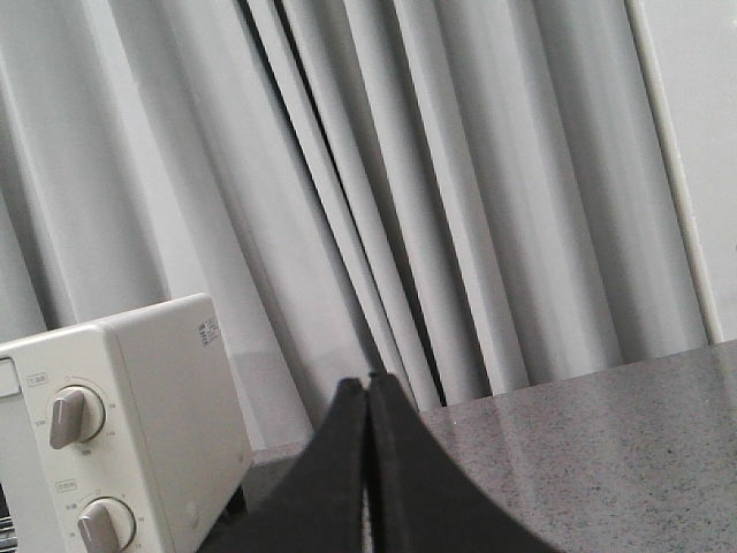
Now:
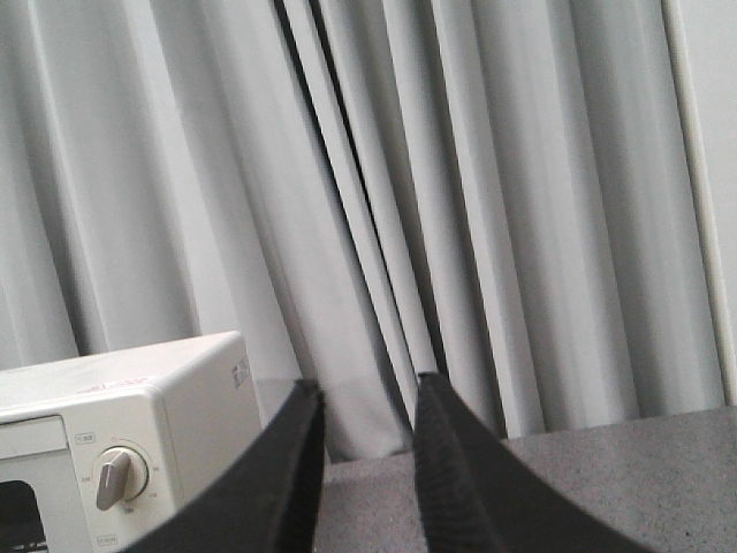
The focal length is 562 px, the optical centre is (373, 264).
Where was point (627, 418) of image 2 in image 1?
[610, 366]
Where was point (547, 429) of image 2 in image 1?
[531, 383]
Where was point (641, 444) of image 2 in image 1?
[624, 385]
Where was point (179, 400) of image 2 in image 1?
[135, 340]
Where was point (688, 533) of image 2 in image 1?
[670, 451]
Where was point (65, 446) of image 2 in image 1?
[17, 390]
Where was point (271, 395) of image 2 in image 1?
[250, 371]
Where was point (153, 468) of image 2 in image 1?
[110, 405]
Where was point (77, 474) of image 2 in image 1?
[31, 418]
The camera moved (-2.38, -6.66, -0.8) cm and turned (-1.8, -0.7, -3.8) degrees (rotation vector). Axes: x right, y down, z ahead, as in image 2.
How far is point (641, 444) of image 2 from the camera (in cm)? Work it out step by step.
Match in image 1: (624, 385)
Lens distortion: small
Corrected for the turn = (624, 385) rotated by (1.8, 0.7, 3.8) degrees = (623, 384)
Parallax in y = 384 - 444 = -60 px
Pixels from centre = 384 - 264 = 120 px
Depth = (focal length · move down - pixels from centre · move ahead) / parallax = (562 · (-6.66) - 120 · (-0.8)) / (-60) = (-3742.92 - (-96)) / (-60) = -3646.92 / (-60) = 60.8 cm
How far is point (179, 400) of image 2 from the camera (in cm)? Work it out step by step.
Match in image 1: (135, 340)
Lens distortion: small
Corrected for the turn = (135, 340) rotated by (1.8, 0.7, 3.8) degrees = (140, 306)
Parallax in y = 306 - 400 = -94 px
Pixels from centre = 306 - 264 = 42 px
Depth = (focal length · move down - pixels from centre · move ahead) / parallax = (562 · (-6.66) - 42 · (-0.8)) / (-94) = (-3742.92 - (-33.6)) / (-94) = -3709.32 / (-94) = 39.5 cm
